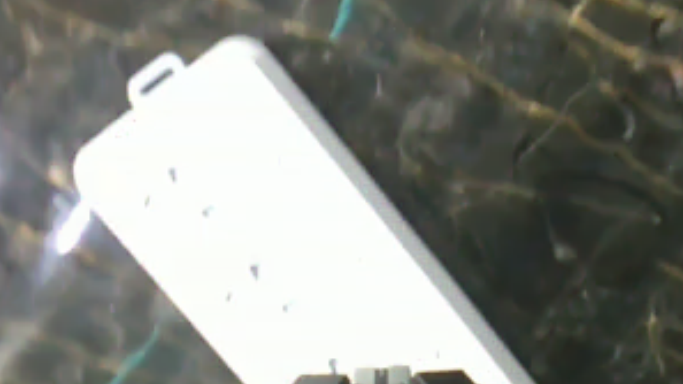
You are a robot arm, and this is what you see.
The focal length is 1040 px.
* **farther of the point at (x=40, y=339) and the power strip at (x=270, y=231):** point at (x=40, y=339)
